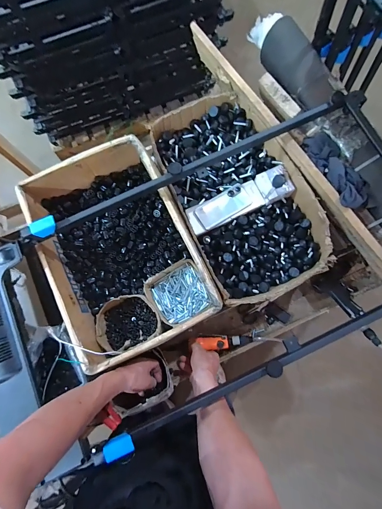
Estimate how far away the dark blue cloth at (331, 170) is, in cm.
65.8
